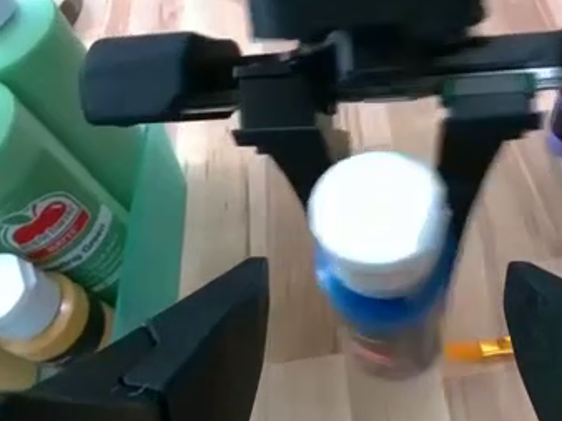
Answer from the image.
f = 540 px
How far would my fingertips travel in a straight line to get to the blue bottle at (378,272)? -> 0.6cm.
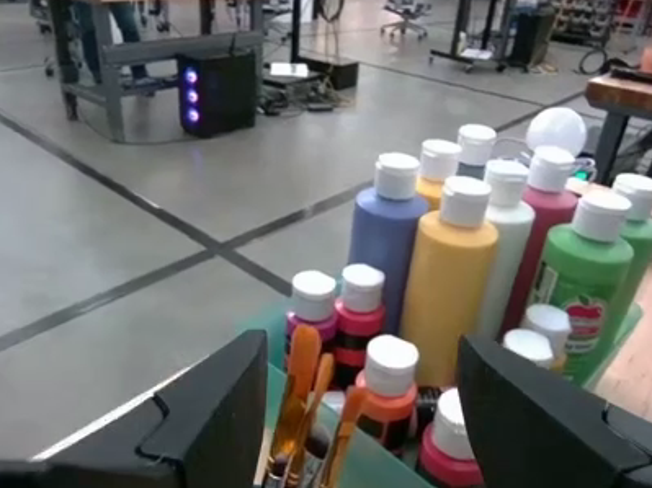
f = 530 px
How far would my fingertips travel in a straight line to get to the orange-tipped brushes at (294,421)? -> 8.6cm.
